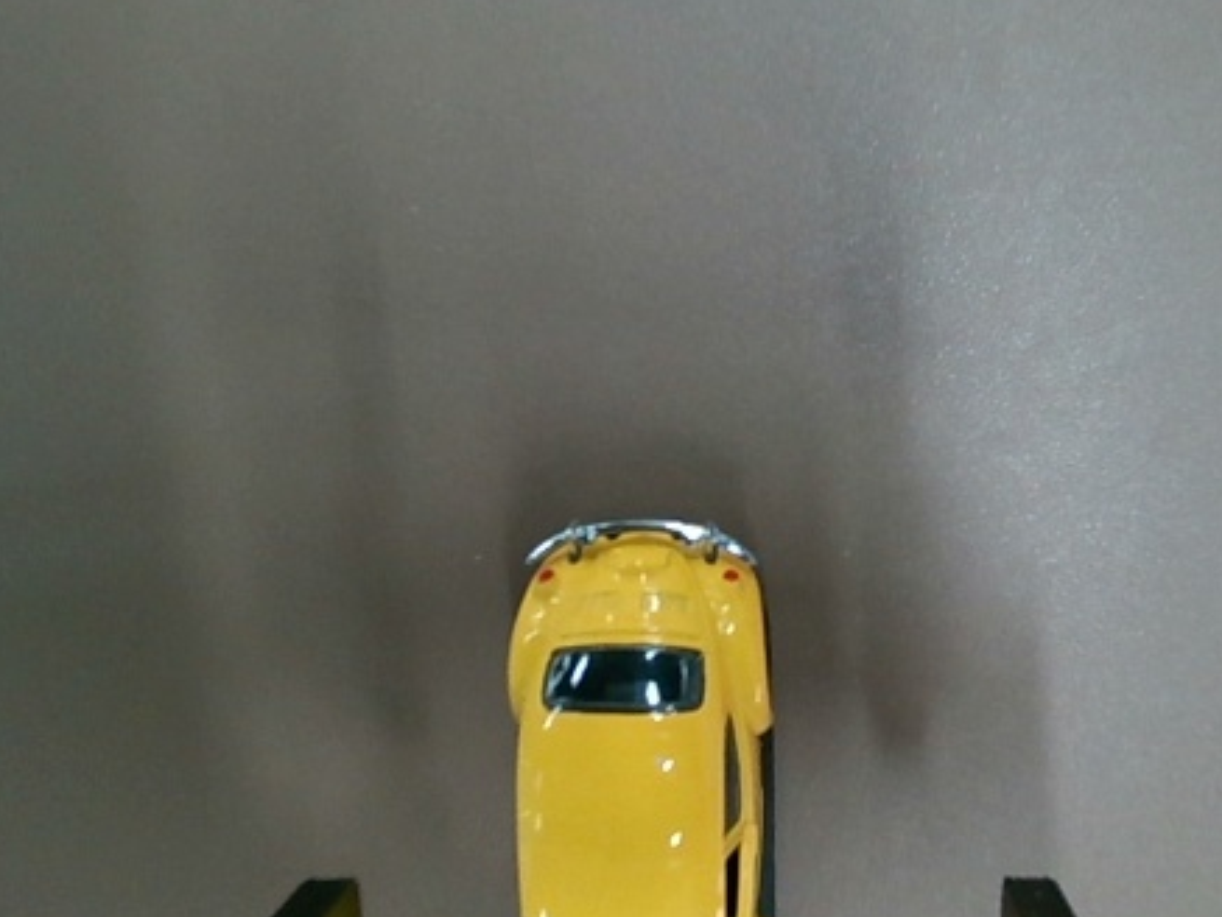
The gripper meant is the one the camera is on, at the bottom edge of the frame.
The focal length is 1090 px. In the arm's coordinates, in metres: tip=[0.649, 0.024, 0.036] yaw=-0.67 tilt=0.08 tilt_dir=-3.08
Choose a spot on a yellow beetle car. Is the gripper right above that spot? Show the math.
Yellow beetle car: at (641, 630)
Going straight down, the gripper lands at: (685, 897)
Gap right in the picture ≈ -0.006 m
Gap up in the picture ≈ 0.040 m
Picture right, in the arm's axes = (cos(yaw), sin(yaw)) = (cos(-0.67), sin(-0.67)) = (0.784, -0.621)
Picture up, in the arm's axes = (-sin(yaw), cos(yaw)) = (0.621, 0.784)
Move = gap right * picture right + gap up * picture up = -0.006 * (0.784, -0.621) + 0.040 * (0.621, 0.784) = (0.020, 0.035) m
Target = tip + move = (0.649, 0.024) + (0.020, 0.035) = (0.669, 0.059) m
Length of the move = sqrt(0.020^2 + 0.035^2) = 0.040 m
Lined up (within 0.02 m)? 0.040 >= 0.02, so no
